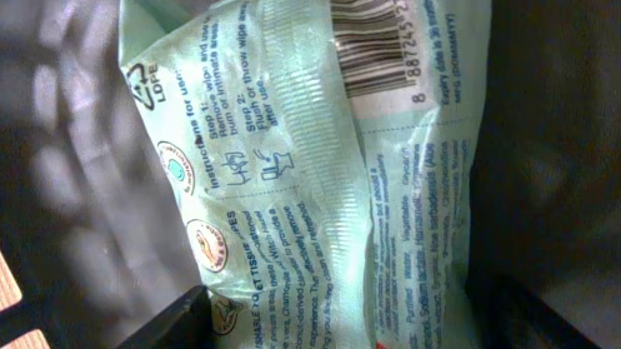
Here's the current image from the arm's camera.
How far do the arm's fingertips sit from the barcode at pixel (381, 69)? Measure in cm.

5.9 centimetres

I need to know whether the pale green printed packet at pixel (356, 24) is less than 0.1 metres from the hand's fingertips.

yes

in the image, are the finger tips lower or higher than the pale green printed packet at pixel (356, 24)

lower

